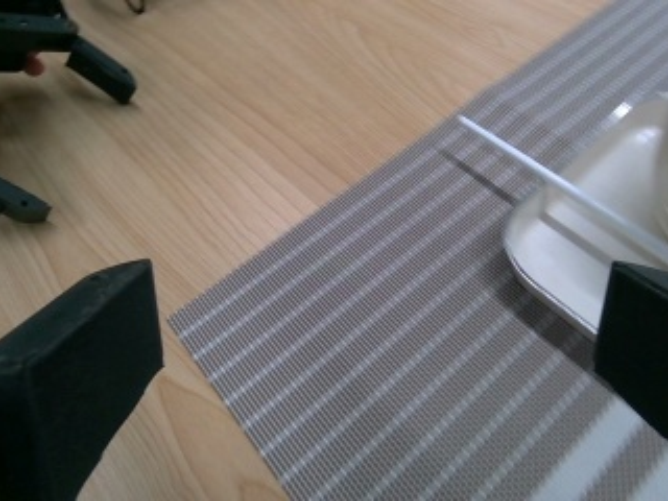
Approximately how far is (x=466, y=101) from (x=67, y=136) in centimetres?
24.6

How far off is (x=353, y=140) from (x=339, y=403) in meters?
0.147

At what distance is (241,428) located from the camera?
181mm

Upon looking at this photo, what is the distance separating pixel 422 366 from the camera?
188mm

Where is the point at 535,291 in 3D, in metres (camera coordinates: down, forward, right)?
(0.017, 0.188, 0.084)

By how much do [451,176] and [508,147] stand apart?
0.110 ft

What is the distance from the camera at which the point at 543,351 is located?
0.187m

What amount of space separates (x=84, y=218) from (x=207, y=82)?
119mm

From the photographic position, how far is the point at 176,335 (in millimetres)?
204

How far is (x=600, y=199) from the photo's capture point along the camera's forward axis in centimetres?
22.2

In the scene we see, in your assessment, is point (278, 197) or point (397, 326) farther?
point (278, 197)

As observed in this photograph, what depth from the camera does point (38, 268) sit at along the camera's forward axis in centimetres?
23.0

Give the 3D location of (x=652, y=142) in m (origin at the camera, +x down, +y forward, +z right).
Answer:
(-0.057, 0.238, 0.168)

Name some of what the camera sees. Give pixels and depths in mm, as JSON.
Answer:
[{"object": "chopstick", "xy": [564, 188], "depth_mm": 211}]

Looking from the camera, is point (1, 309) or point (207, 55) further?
point (207, 55)

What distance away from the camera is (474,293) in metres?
0.203

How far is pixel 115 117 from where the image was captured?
286 millimetres

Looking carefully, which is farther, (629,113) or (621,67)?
(621,67)
